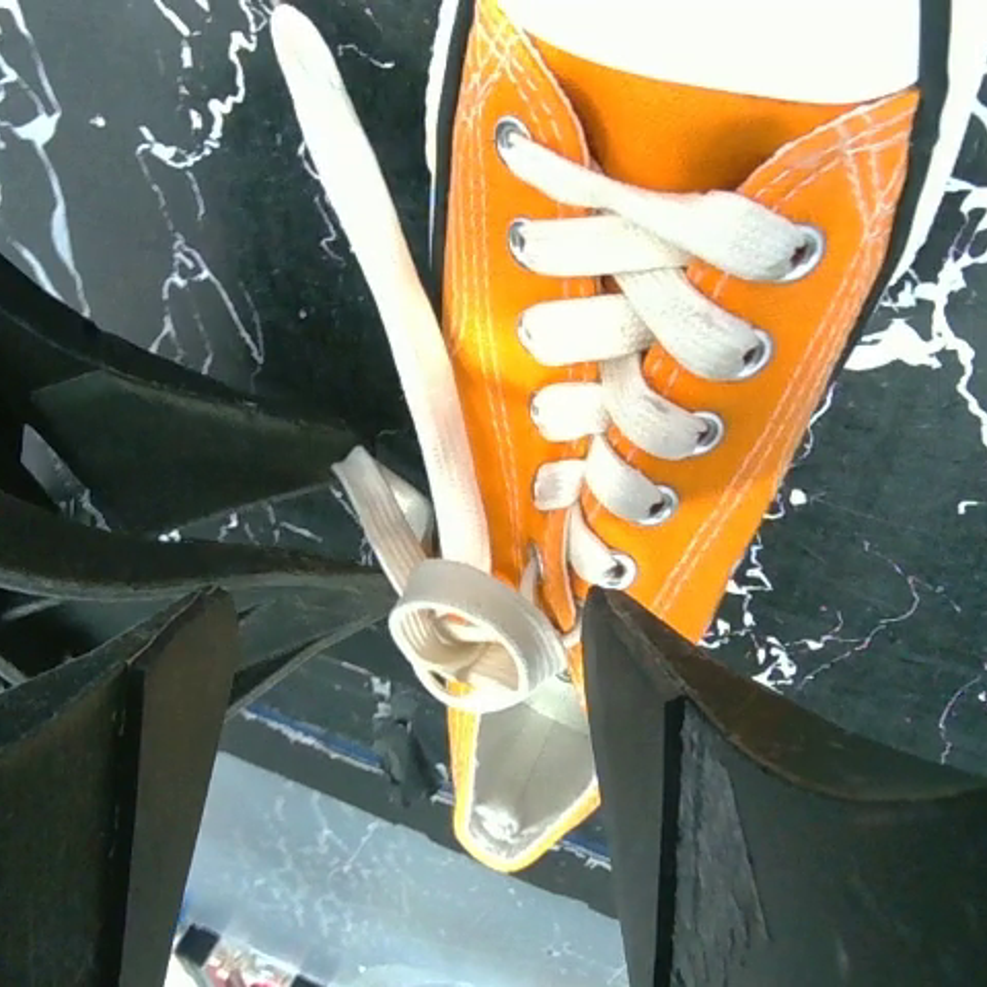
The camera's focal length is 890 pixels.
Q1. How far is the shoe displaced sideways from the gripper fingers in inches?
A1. right 1.7 inches

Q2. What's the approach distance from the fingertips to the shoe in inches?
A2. about 1.5 inches

